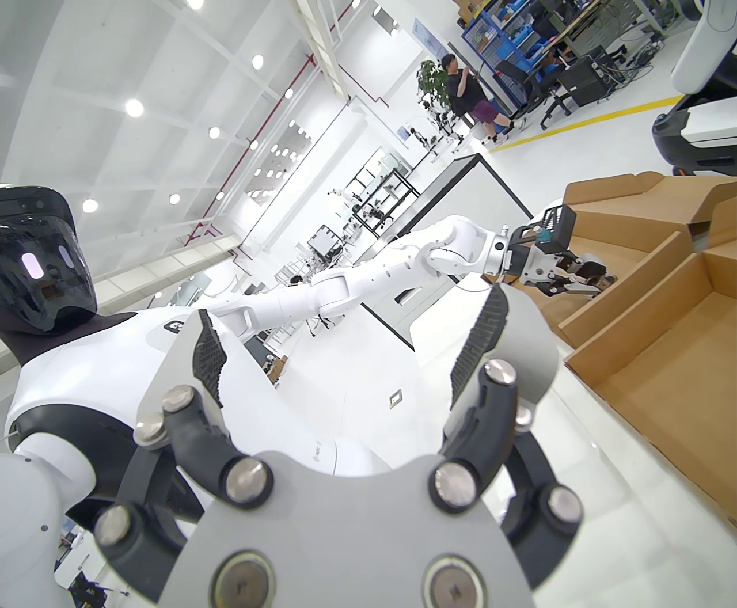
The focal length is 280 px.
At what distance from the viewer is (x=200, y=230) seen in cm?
588.7

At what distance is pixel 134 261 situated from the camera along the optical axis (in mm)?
4974

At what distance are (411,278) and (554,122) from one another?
4.16m

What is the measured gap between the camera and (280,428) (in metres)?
0.45

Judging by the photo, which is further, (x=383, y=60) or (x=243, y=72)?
(x=383, y=60)

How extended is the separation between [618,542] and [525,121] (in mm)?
5356

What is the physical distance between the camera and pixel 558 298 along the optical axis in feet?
1.70

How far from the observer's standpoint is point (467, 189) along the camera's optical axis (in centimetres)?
97.7

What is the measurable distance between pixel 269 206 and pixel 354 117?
8.126 ft

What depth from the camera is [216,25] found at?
10.682ft

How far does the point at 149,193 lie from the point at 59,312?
5093mm

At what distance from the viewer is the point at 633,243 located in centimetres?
44.5

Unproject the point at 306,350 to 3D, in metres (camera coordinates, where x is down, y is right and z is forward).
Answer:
(0.978, -0.870, 5.010)

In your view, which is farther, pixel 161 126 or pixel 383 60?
pixel 383 60

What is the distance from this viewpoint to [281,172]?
5.63 m

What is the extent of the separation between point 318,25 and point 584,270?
553.3 cm

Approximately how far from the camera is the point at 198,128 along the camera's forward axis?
420.1 cm

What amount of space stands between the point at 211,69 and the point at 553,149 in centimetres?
448.6

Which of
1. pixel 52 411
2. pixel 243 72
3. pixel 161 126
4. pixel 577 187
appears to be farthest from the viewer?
pixel 243 72

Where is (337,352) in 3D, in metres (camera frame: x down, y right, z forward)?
(0.781, -0.233, 3.867)

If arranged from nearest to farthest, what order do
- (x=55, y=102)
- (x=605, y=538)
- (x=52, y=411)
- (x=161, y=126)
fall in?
(x=605, y=538)
(x=52, y=411)
(x=55, y=102)
(x=161, y=126)

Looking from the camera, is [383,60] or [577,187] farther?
[383,60]

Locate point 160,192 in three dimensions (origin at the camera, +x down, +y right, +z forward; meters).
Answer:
(-1.702, -3.144, 4.459)
